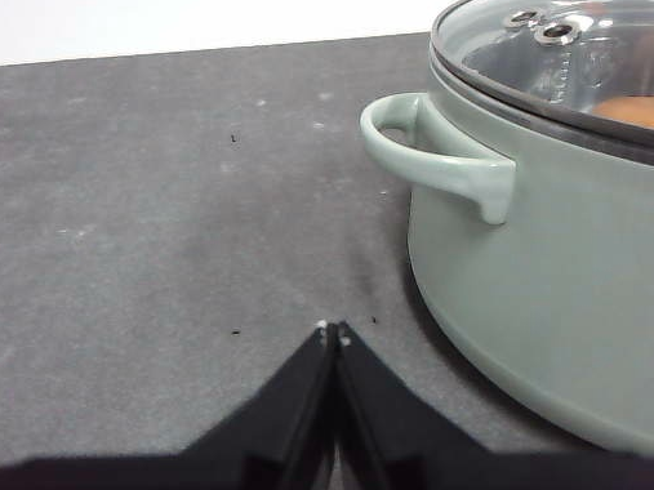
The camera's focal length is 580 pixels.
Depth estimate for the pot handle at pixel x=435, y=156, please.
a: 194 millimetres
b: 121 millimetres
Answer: a
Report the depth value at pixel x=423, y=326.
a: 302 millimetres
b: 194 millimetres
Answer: a
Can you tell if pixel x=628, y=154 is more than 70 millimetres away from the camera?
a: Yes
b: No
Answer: a
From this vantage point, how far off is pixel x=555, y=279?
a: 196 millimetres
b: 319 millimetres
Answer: a
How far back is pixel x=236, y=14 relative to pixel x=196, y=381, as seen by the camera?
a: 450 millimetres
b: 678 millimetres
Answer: a
